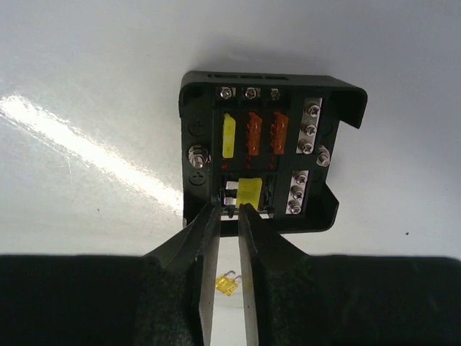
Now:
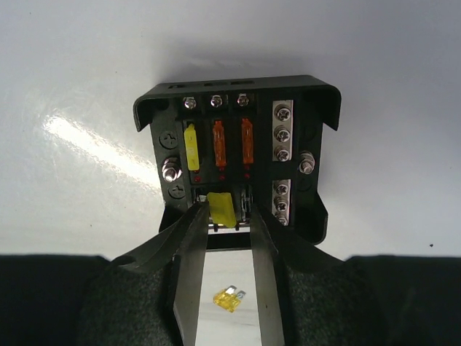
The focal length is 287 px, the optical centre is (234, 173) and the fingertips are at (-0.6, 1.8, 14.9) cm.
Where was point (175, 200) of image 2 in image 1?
[194, 186]
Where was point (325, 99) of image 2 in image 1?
[349, 99]
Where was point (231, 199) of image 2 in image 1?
[261, 185]
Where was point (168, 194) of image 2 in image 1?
[188, 181]
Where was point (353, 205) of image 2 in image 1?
[350, 196]
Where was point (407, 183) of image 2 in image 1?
[397, 178]
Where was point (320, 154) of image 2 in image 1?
[333, 148]
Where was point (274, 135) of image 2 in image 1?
[302, 129]
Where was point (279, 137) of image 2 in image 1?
[306, 131]
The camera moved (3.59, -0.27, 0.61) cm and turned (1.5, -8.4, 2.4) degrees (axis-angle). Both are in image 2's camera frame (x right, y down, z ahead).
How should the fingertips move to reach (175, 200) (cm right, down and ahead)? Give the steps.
Match in image 1: (194, 186)
Lens distortion: small
With the camera's turn undone = (194, 186) rotated by (-1.5, 8.4, -2.4) degrees = (237, 194)
Disparity in x = 237 − 175 = 62 px
Pixels from centre = 237 − 234 = 3 px
Depth = (focal length × move right − pixels from centre × move ahead) ÷ disparity = (287 × 3.59 − 3 × 0.61) ÷ 62 = (1030.33 − 1.83) ÷ 62 = 1028.5 ÷ 62 = 16.6 cm
Right of the camera = (x − centre x) × depth ÷ focal length = (175 − 234) × 16.6 ÷ 287 = -3.4 cm
Down from the camera = (y − centre y) × depth ÷ focal length = (200 − 173) × 16.6 ÷ 287 = 1.6 cm
Offset = (right, down, depth) − fingertips = (-3.4, 1.6, 16.6) − (-0.6, 1.8, 14.9) = (-2.8, -0.2, 1.7) cm
Between the fingers? maybe
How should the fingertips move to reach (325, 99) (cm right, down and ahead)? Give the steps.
Match in image 1: (349, 99)
Lens distortion: small
With the camera's turn undone = (349, 99) rotated by (-1.5, 8.4, -2.4) degrees = (397, 96)
Disparity in x = 397 − 325 = 72 px
Pixels from centre = 397 − 234 = 163 px
Depth = (focal length × move right − pixels from centre × move ahead) ÷ disparity = (287 × 3.59 − 163 × 0.61) ÷ 72 = (1030.33 − 99.43) ÷ 72 = 930.9 ÷ 72 = 12.9 cm
Right of the camera = (x − centre x) × depth ÷ focal length = (325 − 234) × 12.9 ÷ 287 = 4.1 cm
Down from the camera = (y − centre y) × depth ÷ focal length = (99 − 173) × 12.9 ÷ 287 = -3.3 cm
Offset = (right, down, depth) − fingertips = (4.1, -3.3, 12.9) − (-0.6, 1.8, 14.9) = (4.7, -5.1, -2.0) cm
Between the fingers? no
